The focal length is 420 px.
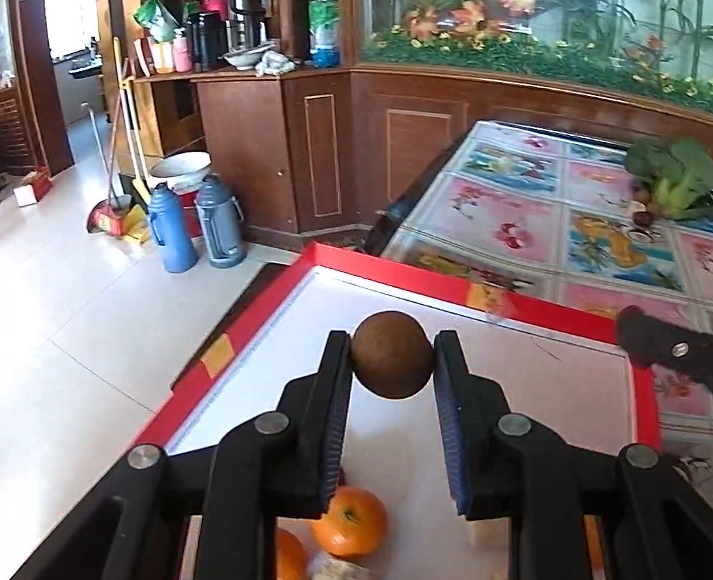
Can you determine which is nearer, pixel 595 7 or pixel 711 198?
pixel 711 198

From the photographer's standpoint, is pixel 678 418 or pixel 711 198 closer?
pixel 678 418

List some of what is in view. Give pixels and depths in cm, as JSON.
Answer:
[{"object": "counter", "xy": [705, 260], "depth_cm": 33.5}, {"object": "round brown fruit", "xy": [393, 354], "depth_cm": 10.4}, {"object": "leafy green vegetable", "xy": [674, 174], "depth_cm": 37.5}, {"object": "red-rimmed white tray", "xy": [646, 391], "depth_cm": 21.0}]

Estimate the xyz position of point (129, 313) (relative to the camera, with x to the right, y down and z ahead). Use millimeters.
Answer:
(-846, 108, 1425)

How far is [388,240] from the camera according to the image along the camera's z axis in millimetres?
375

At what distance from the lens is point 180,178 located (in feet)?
5.045

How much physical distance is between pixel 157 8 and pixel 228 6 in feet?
1.011

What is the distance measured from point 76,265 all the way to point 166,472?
2055mm

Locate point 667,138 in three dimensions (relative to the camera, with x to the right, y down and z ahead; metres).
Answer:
(0.949, -0.437, 0.974)

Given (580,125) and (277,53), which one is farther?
(277,53)

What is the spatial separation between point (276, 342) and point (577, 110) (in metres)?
1.193

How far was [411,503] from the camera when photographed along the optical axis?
191 mm

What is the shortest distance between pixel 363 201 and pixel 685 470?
148.3 centimetres

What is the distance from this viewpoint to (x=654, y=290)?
1.019 feet

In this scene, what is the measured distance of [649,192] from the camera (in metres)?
0.414

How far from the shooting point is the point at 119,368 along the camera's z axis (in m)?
1.214

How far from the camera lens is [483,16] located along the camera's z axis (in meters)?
1.055

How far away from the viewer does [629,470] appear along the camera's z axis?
0.202 feet
